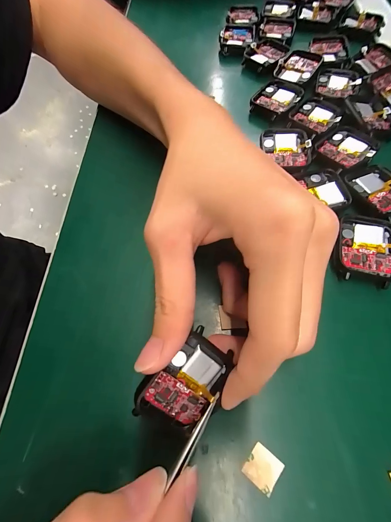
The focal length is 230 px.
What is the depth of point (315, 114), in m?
0.197
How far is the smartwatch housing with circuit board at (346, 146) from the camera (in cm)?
18.2
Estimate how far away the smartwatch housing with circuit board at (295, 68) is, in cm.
22.8
